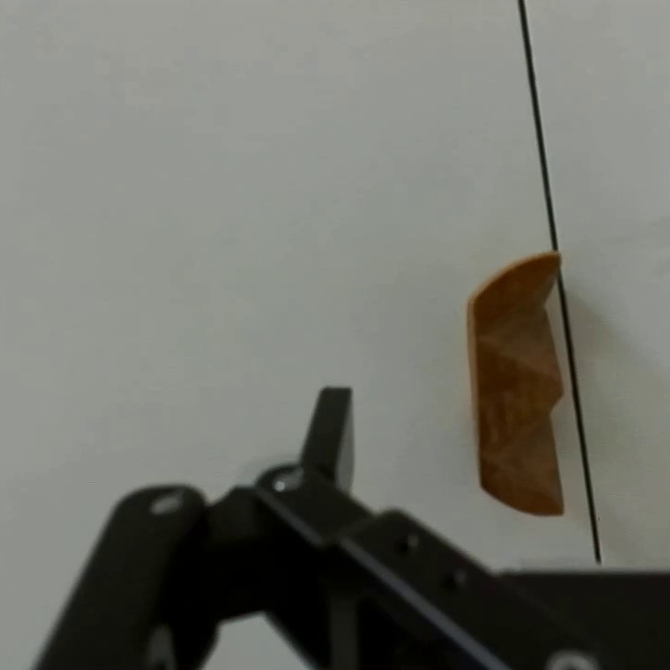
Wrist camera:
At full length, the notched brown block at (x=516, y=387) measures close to 0.067 meters.
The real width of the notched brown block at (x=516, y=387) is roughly 0.024 meters.
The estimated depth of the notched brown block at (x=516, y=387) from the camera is 0.181 meters.
